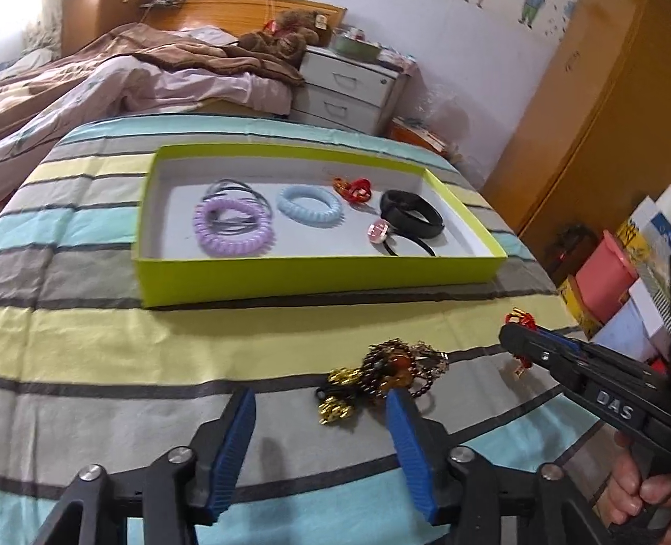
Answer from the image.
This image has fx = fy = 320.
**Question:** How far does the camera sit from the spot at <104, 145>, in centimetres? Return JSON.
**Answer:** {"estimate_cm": 27}

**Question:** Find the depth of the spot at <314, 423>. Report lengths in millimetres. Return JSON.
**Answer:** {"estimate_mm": 138}

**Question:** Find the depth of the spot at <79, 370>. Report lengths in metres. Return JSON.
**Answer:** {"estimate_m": 0.11}

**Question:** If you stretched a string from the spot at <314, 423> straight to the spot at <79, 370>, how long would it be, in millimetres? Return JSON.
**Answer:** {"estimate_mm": 122}

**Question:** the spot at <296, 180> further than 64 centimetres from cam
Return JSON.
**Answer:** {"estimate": false}

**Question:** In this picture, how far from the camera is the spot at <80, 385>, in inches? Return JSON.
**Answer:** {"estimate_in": 4}

